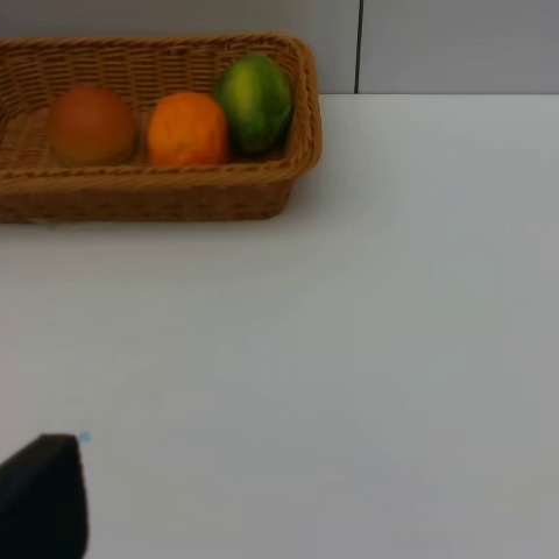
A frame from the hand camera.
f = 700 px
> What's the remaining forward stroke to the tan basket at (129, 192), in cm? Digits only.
38.2
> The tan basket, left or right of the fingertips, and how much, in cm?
left 13.3
